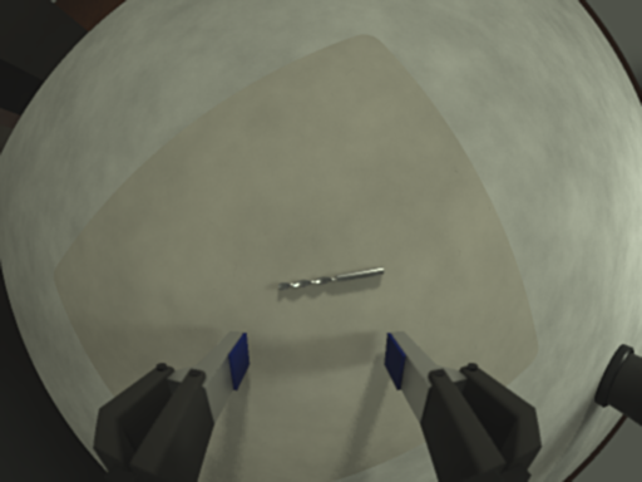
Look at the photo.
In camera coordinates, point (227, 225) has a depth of 5.1 inches.
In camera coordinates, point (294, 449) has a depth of 5.3 inches.
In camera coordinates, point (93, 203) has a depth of 5.1 inches.
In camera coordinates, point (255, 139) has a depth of 5.0 inches.
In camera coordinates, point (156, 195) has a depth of 5.1 inches.
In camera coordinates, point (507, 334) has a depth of 5.2 inches.
